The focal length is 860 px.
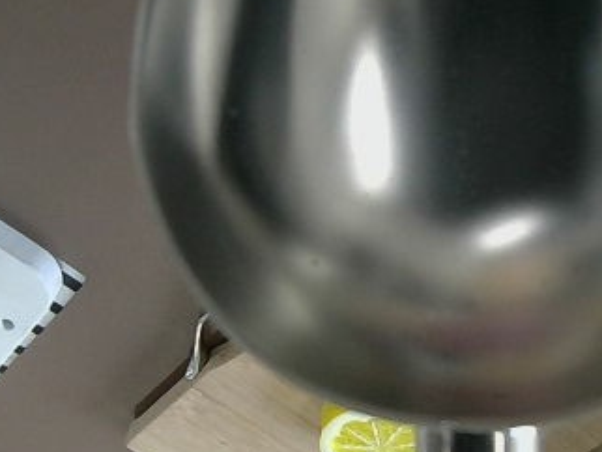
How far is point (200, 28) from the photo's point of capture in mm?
106

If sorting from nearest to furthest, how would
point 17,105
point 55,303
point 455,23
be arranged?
point 455,23, point 17,105, point 55,303

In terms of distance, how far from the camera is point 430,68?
9.3 centimetres

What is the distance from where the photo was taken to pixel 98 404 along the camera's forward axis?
1.523 feet

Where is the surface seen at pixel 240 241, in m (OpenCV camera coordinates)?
(-0.007, 0.002, 0.107)

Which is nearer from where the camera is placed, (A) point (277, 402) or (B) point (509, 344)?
(B) point (509, 344)

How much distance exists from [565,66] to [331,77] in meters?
0.025

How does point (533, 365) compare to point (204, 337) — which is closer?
point (533, 365)

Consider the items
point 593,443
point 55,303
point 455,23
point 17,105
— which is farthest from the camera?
point 55,303

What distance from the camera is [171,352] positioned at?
432 millimetres

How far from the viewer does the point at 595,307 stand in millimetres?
100

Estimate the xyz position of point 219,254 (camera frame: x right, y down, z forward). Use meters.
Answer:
(-0.010, 0.004, 0.111)

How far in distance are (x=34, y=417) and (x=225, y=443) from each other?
112mm

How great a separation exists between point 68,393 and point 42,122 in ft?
0.526

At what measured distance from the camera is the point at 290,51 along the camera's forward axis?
9.8 cm

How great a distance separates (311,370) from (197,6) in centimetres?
4.7

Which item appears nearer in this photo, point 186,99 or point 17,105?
point 186,99

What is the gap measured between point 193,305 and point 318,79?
325 millimetres

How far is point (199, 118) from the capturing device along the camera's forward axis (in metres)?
0.107

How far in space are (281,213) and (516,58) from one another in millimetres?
32

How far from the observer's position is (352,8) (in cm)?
9.4

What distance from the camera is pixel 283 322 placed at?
0.355ft

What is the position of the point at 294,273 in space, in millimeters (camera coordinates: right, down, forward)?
(-1, 6, 104)
